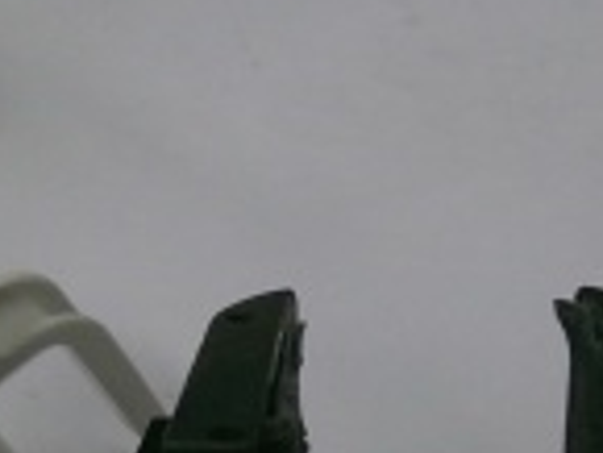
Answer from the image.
Find how much deeper point (530, 317) is than point (251, 334) in this image.
(A) 11 cm
(B) 20 cm
(B)
Find how much deeper point (185, 27) is than point (226, 442) in this image.
(A) 76 cm
(B) 16 cm
(C) 162 cm
(D) 35 cm
(D)
How far back from the lens is point (139, 184)?
(A) 126 cm
(B) 67 cm
(C) 36 cm
(D) 19 cm
(C)
Depth reading at point (447, 89)?
(A) 37 cm
(B) 59 cm
(C) 23 cm
(D) 15 cm
(A)
what depth is point (201, 209) at
(A) 34 cm
(B) 12 cm
(C) 20 cm
(D) 60 cm
(A)
How far apart are point (530, 317) and point (139, 184) in real space, point to point?
(A) 49 cm
(B) 28 cm
(C) 16 cm
(D) 9 cm
(C)
How long would a straight line from point (251, 334) to point (226, 442) be? Report lengths in centimeters.
2 cm
